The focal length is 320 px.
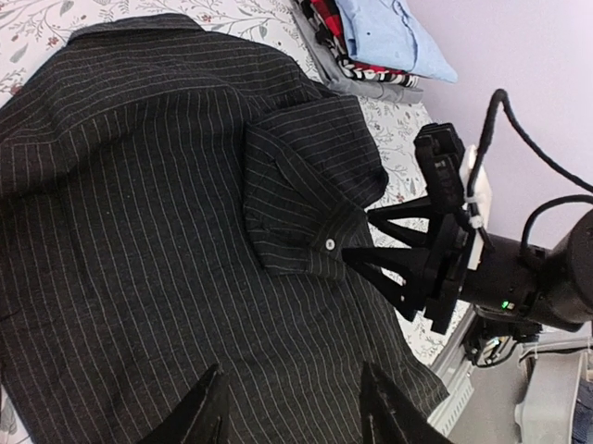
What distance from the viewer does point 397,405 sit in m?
0.066

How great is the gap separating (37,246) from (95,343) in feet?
0.301

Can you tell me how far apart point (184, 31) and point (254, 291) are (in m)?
0.307

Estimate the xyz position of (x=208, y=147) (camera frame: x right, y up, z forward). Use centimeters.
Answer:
(-8.9, 7.3, 31.4)

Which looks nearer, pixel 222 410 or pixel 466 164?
pixel 222 410

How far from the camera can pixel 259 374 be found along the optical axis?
272 mm

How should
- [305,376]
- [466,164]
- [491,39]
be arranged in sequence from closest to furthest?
1. [466,164]
2. [305,376]
3. [491,39]

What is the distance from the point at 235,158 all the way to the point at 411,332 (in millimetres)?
338

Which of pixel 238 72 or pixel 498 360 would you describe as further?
pixel 498 360

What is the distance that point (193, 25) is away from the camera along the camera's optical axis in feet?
1.048

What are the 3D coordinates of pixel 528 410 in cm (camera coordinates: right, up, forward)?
(60.9, -49.9, 55.4)

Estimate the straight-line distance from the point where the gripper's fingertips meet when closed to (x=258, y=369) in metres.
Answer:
0.205

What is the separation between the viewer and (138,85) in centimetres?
25.0

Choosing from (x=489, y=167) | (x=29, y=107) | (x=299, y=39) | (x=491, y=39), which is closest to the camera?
(x=29, y=107)

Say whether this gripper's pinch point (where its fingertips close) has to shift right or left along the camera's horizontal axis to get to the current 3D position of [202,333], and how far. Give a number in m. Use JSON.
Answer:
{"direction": "left", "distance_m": 0.081}

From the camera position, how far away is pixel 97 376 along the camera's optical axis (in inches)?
7.79

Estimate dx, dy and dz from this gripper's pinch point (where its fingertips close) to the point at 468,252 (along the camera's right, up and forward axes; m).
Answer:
(0.119, 0.028, 0.099)

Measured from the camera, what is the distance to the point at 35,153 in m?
0.187

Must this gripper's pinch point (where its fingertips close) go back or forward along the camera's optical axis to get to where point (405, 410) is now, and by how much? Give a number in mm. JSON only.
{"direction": "back", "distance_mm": 30}

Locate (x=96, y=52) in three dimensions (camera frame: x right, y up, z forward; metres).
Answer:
(-0.200, 0.169, 0.248)

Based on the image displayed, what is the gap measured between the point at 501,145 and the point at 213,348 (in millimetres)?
679

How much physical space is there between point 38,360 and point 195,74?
11.96 inches

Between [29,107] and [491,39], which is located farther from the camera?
[491,39]

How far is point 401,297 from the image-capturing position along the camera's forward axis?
0.754 feet

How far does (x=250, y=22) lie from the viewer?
16.07 inches

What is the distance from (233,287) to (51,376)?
0.604 feet

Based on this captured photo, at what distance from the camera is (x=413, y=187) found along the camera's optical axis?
516 mm
